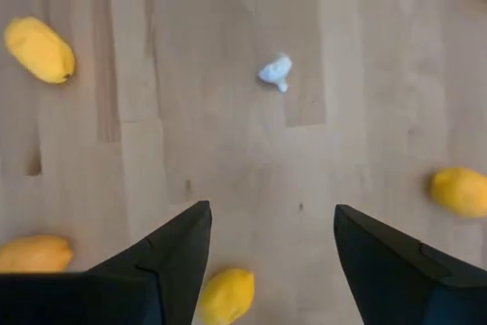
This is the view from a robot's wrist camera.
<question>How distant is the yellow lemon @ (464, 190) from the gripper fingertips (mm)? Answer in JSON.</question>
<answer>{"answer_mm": 278}</answer>
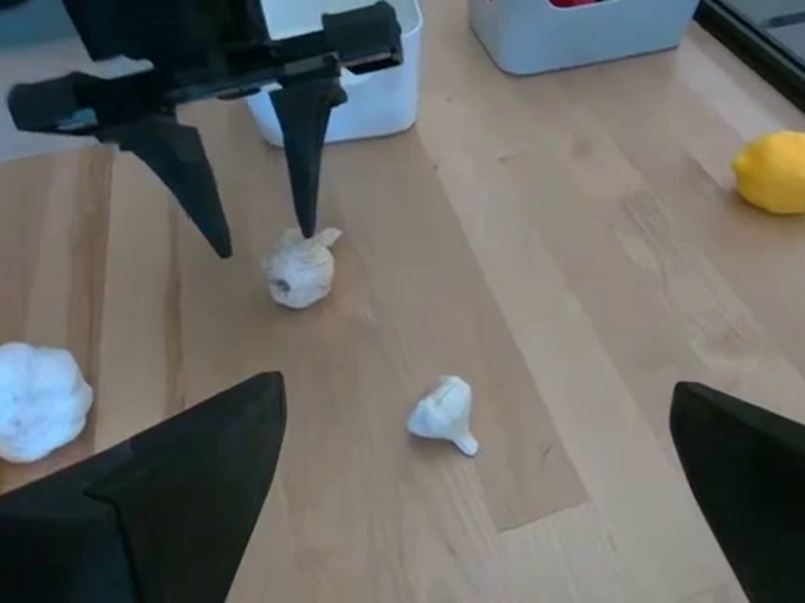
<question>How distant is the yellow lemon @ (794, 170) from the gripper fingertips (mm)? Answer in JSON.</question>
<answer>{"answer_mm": 331}</answer>
